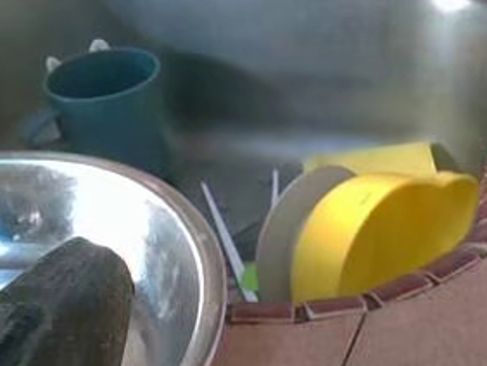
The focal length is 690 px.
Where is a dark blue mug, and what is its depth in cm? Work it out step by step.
Position in the image: (94, 107)
Edge pixels: (44, 87), (163, 116)
Apparent span = sqrt((163 - 44)^2 + (116 - 87)^2) = 122 px
Actual span ≈ 8.5 cm
Depth = focal length * actual span / apparent span = 690 * 8.5 / 122 = 48.1 cm
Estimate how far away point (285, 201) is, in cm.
38.2
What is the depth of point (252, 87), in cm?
53.7
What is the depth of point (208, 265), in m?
0.175
